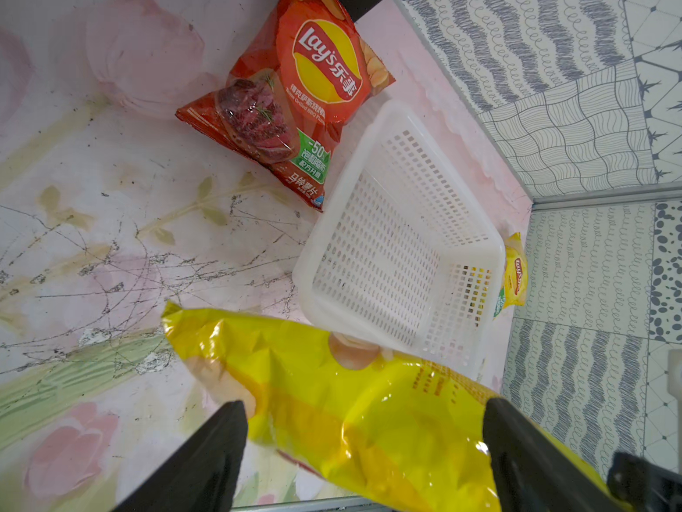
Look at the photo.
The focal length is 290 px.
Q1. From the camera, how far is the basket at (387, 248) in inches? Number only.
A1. 18.6

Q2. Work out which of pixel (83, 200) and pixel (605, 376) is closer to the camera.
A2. pixel (83, 200)

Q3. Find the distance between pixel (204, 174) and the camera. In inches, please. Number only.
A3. 12.6

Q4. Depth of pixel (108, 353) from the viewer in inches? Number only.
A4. 11.0

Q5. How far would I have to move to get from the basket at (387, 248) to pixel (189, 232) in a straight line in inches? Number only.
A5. 11.0

